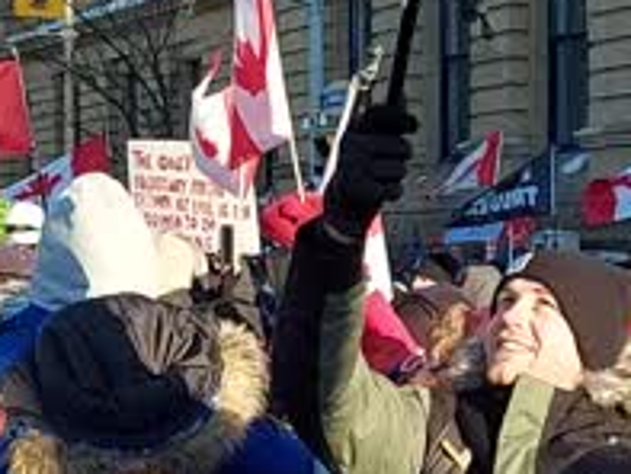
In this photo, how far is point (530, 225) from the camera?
18965 mm

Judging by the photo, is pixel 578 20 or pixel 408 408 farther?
pixel 578 20

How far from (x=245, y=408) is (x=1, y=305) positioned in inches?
119

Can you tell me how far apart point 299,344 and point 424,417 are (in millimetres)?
391

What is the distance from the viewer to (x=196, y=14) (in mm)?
36871

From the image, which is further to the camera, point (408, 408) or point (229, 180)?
point (229, 180)

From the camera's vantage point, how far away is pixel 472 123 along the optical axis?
27.3 metres

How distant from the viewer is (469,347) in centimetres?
385

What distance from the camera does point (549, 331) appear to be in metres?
3.75

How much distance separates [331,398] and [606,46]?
71.4 ft

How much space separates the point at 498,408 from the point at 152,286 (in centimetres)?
166

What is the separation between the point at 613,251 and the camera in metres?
23.7

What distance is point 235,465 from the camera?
4.14 meters

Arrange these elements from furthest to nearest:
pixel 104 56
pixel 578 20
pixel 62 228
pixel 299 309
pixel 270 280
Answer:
pixel 104 56
pixel 578 20
pixel 270 280
pixel 62 228
pixel 299 309

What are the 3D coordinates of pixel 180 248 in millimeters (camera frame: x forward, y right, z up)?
(8199, -644, -53)

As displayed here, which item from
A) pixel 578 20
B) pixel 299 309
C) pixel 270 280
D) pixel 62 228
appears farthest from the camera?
pixel 578 20

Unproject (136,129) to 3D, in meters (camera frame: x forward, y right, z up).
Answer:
(38.18, -4.00, 2.39)

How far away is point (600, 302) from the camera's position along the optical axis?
3822mm

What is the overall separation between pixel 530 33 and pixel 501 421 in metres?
23.3

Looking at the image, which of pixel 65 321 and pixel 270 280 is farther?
pixel 270 280

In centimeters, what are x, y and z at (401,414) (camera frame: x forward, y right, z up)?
(354, 18, -36)

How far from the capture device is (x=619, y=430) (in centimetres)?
377

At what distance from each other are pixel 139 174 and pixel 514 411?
8.76 meters
